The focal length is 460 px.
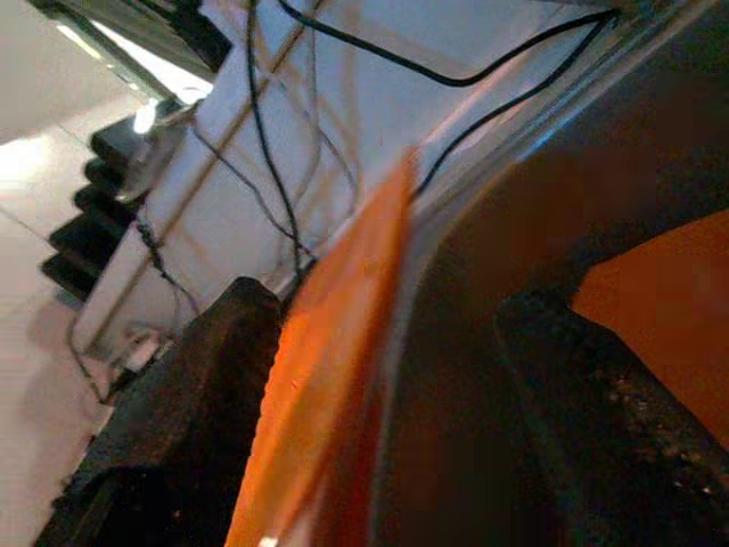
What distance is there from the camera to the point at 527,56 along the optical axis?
1.281 ft

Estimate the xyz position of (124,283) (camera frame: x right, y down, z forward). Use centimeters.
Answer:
(-36.1, 2.5, 68.1)

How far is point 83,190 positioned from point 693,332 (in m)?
0.799

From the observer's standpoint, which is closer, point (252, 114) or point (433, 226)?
point (433, 226)

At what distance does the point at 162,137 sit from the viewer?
47.7 cm

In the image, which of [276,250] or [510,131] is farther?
[276,250]

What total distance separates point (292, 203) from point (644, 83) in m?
0.355

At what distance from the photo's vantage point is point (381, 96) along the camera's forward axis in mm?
446

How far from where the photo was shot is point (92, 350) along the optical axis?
31.80 inches

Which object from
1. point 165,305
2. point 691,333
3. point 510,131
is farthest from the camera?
point 165,305

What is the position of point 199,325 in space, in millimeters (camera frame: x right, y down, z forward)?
(-29, 10, 79)

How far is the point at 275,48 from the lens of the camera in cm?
42.5

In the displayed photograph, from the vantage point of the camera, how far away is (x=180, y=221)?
591 mm

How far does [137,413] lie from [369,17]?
418mm

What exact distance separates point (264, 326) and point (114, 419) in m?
0.032

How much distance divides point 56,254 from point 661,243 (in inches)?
34.64

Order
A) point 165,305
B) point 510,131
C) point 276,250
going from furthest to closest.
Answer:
point 165,305
point 276,250
point 510,131

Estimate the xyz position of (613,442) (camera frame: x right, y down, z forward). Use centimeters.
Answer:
(3.4, 2.4, 6.2)

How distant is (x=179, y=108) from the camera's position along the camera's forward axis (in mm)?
498

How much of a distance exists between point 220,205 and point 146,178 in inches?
3.42

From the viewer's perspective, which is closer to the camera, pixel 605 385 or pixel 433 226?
pixel 605 385

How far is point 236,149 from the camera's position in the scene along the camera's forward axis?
504mm

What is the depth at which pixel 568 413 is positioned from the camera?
0.228ft
